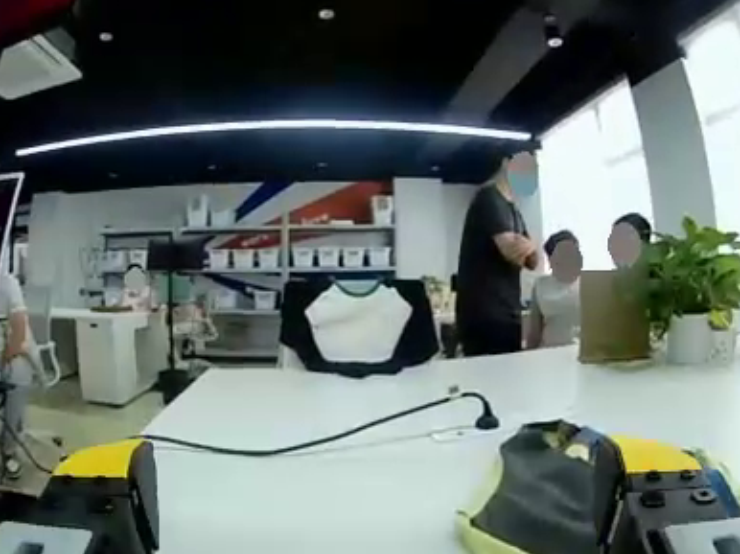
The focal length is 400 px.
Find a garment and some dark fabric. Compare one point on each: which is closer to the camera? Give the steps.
Garment: pixel (555, 300), depth ≈ 213.5 cm
Dark fabric: pixel (487, 278), depth ≈ 171.0 cm
Depths: 171.0 < 213.5
Answer: dark fabric
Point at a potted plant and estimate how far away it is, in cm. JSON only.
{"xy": [700, 271], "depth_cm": 72.6}
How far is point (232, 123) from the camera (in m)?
3.499
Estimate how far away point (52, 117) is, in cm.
299.1
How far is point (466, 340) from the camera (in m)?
1.760
